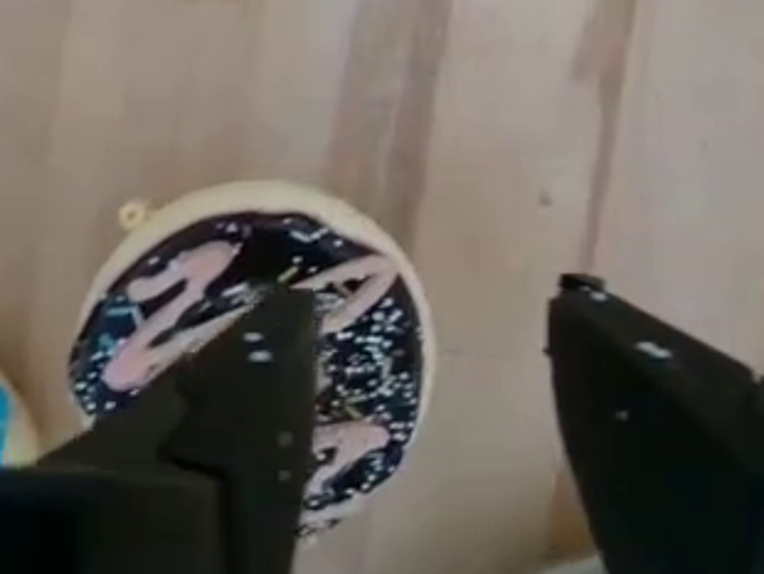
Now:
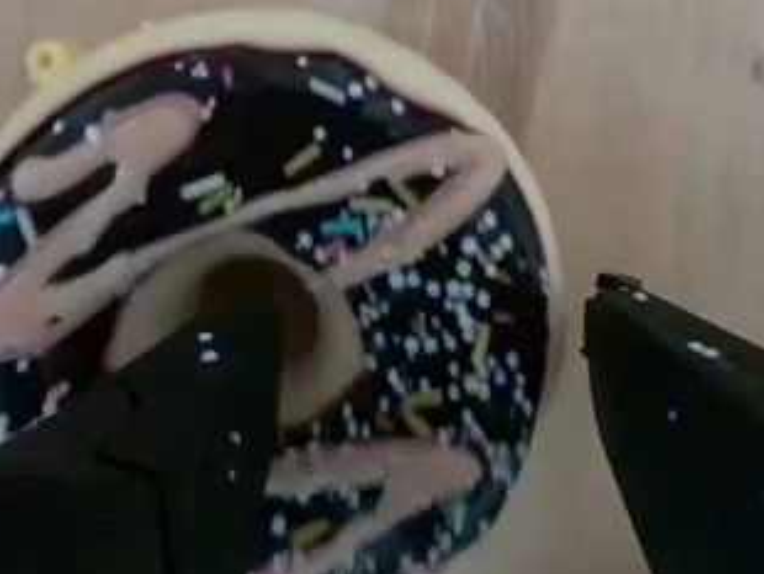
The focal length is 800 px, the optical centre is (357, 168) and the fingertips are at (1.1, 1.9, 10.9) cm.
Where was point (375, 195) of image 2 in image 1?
[328, 291]
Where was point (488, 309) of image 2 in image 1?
[390, 348]
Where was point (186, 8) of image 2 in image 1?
[210, 179]
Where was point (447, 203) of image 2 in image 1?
[366, 293]
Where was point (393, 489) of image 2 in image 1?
[342, 449]
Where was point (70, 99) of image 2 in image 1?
[157, 244]
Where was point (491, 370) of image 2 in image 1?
[392, 382]
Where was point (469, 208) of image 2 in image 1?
[377, 295]
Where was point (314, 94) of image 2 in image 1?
[293, 239]
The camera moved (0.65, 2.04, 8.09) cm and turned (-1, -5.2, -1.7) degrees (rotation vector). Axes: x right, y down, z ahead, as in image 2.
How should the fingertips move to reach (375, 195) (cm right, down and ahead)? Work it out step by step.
Same point in image 1: (328, 291)
Lens distortion: small
Without the rotation = (328, 291) rotated by (1, 5.2, 1.7) degrees = (397, 277)
Parallax in y = 277 - 195 = 82 px
Pixels from centre = 277 - 168 = 109 px
Depth = (focal length * move down - pixels from centre * move ahead) / parallax = (800 * 2.04 - 109 * 8.09) / 82 = (1632 - 881.81) / 82 = 750.19 / 82 = 9.1 cm
Right of the camera = (x - centre x) * depth / focal length = (375 - 357) * 9.1 / 800 = 0.2 cm
Down from the camera = (y - centre y) * depth / focal length = (195 - 168) * 9.1 / 800 = 0.3 cm
Offset = (right, down, depth) - fingertips = (0.2, 0.3, 9.1) - (1.1, 1.9, 10.9) = (-0.9, -1.6, -1.8) cm
If I closed now, would that point be between the fingertips? no
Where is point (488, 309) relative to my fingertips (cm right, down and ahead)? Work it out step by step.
Same point in image 1: (390, 348)
Lens distortion: small
Without the rotation = (390, 348) rotated by (1, 5.2, 1.7) degrees = (458, 337)
Parallax in x = 458 - 488 = -30 px
Pixels from centre = 458 - 357 = 101 px
Depth = (focal length * move right - pixels from centre * move ahead) / parallax = (800 * 0.65 - 101 * 8.09) / (-30) = (520 - 817.09) / (-30) = -297.09 / (-30) = 9.9 cm
Right of the camera = (x - centre x) * depth / focal length = (488 - 357) * 9.9 / 800 = 1.6 cm
Down from the camera = (y - centre y) * depth / focal length = (309 - 168) * 9.9 / 800 = 1.7 cm
Offset = (right, down, depth) - fingertips = (1.6, 1.7, 9.9) - (1.1, 1.9, 10.9) = (0.5, -0.2, -1.0) cm
If I closed now, would that point be between the fingertips? yes
